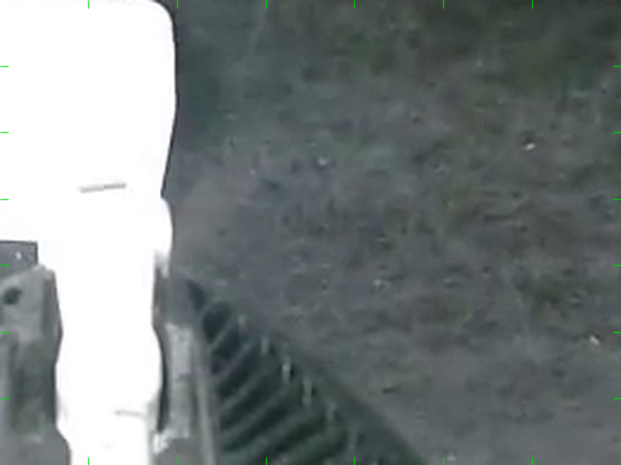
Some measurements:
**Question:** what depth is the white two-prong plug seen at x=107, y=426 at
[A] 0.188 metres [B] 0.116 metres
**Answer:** B

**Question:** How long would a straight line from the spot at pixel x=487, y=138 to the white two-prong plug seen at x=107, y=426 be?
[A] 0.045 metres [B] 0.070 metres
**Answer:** B

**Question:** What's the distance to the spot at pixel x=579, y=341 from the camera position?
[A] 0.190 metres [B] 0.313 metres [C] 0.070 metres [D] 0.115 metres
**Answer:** A

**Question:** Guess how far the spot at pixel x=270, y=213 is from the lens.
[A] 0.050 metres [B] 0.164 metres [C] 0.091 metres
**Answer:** B

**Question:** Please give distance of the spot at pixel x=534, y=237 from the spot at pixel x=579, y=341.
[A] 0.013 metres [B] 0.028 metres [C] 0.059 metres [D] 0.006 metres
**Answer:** B

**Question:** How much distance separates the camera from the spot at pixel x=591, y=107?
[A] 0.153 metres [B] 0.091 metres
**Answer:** A

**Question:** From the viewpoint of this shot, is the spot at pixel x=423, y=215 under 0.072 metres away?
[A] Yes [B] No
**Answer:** B

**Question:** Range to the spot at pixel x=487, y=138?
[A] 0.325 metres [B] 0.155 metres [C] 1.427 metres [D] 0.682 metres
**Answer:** B

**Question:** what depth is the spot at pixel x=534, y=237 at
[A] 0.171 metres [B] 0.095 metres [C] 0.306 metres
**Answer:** A

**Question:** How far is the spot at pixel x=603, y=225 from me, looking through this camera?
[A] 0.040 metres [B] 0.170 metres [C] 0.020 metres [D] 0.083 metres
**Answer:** B

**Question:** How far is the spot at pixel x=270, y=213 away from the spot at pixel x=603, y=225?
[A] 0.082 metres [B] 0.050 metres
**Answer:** B

